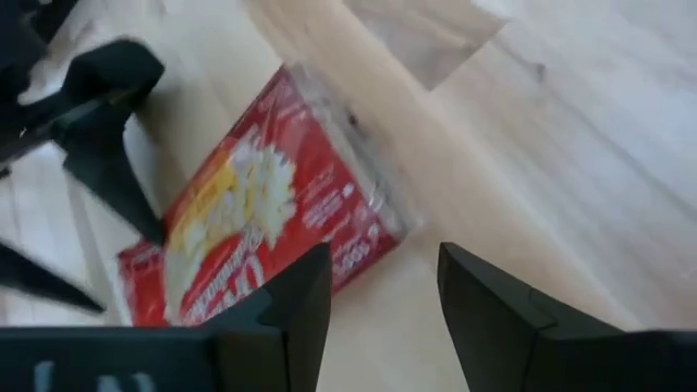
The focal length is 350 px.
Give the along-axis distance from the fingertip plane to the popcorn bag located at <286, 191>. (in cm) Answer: Roughly 4.7 cm.
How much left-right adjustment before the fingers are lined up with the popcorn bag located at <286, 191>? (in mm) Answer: 38 mm left.
